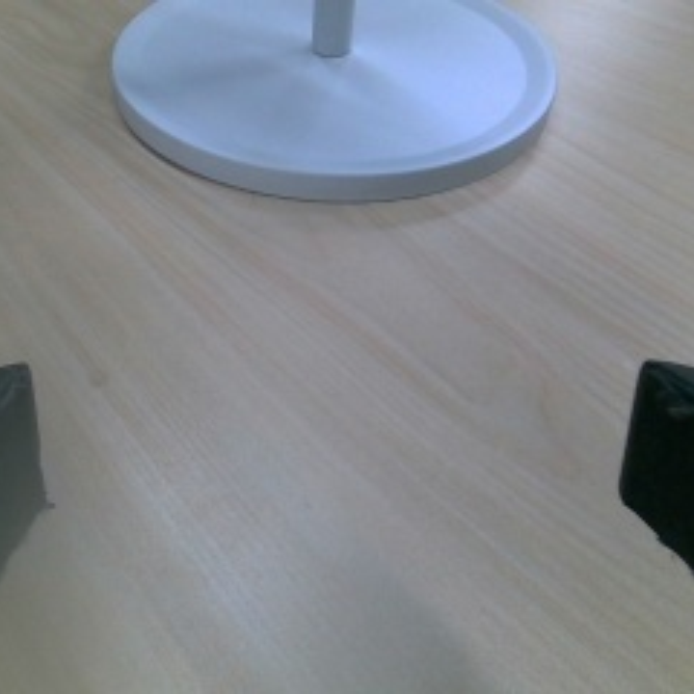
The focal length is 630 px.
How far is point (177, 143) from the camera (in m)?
0.252
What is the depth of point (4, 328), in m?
0.202
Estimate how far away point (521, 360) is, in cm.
19.3
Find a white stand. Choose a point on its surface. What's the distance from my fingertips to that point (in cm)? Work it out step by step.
Where the fingertips would meet: at (323, 383), depth ≈ 11.2 cm
White stand: at (319, 114), depth ≈ 26.5 cm
Ahead = object depth - fingertip depth = 26.5 - 11.2 = 15.3 cm
Right of the fingertips ≈ 1.0 cm
Down from the fingertips ≈ -10.4 cm
Distance = sqrt(ahead^2 + right^2 + down^2) = sqrt(15.3^2 + 1.0^2 + (-10.4)^2) = 18.5 cm
